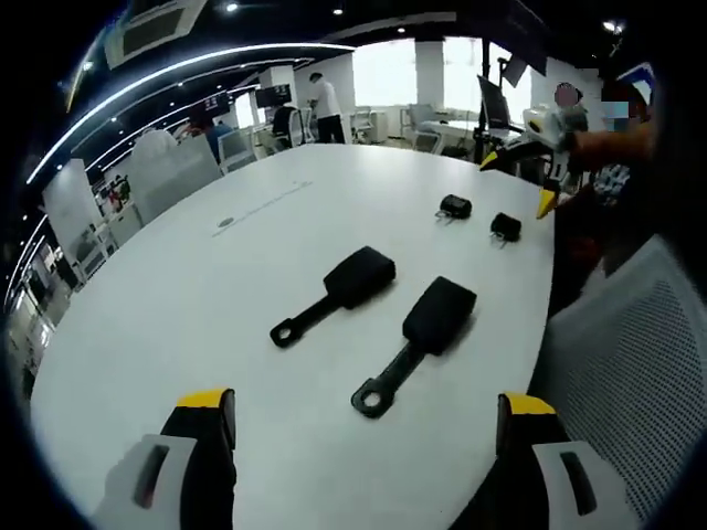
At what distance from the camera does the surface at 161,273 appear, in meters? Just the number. 0.287
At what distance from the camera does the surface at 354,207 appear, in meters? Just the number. 0.373
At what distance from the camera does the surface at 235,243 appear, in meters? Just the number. 0.322
